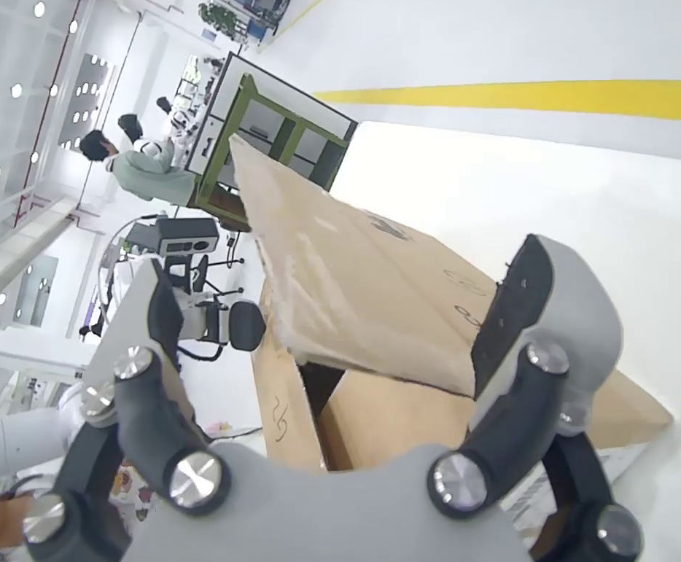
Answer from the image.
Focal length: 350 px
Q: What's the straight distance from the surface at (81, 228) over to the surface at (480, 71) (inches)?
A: 248.7 inches
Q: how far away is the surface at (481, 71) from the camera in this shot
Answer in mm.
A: 1265 millimeters
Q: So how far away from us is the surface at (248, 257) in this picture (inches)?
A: 127.0 inches
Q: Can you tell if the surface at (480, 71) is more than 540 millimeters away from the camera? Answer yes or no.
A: Yes
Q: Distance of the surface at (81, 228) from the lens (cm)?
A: 541.3 centimeters
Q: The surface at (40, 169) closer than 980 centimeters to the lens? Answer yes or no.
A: Yes
